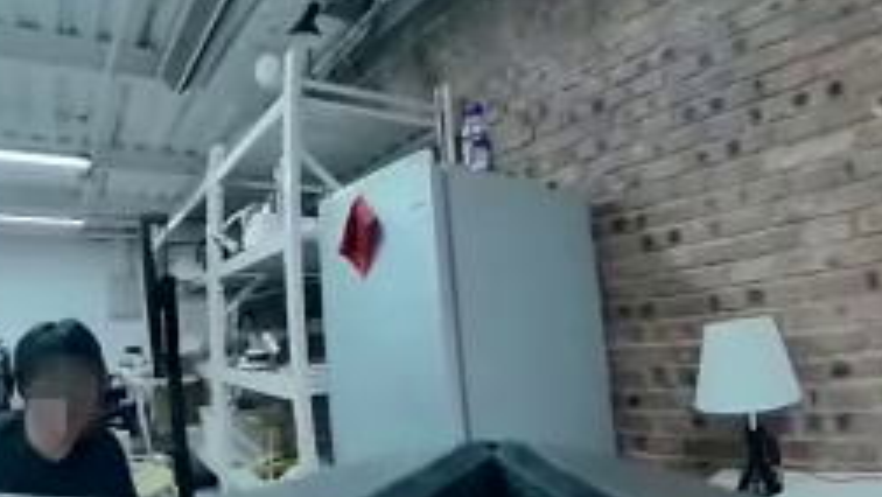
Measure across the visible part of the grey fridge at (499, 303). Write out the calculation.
Physical size ≈ 68.8 cm
Edges: (323, 315), (595, 297)
Size in pixels = √((595 - 323)² + (315 - 297)²) = 273 px
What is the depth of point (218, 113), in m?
3.749
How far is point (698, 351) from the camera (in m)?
1.216
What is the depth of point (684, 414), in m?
1.221
